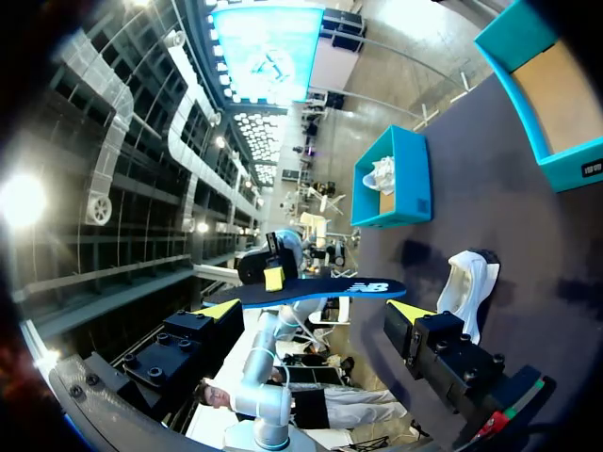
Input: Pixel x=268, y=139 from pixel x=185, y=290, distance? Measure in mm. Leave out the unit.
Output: 6117
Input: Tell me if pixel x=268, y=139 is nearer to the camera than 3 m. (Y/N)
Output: N
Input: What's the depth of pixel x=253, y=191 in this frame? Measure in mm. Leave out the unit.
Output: 7281
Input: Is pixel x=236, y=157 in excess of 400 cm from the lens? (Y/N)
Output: Y
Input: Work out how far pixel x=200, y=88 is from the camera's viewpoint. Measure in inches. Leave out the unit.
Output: 145
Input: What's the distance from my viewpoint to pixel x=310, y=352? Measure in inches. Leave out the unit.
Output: 146
